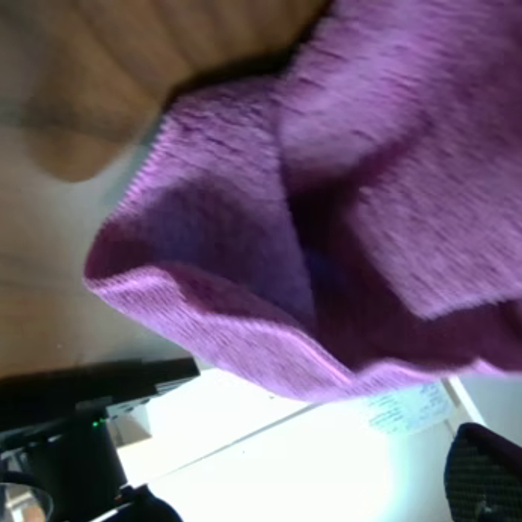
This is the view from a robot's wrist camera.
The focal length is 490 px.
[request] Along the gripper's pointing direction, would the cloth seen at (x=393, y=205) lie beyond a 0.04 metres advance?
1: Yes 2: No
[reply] 1
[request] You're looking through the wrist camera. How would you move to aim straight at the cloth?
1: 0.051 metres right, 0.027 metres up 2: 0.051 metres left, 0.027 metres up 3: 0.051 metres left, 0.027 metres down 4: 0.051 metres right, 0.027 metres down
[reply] 1
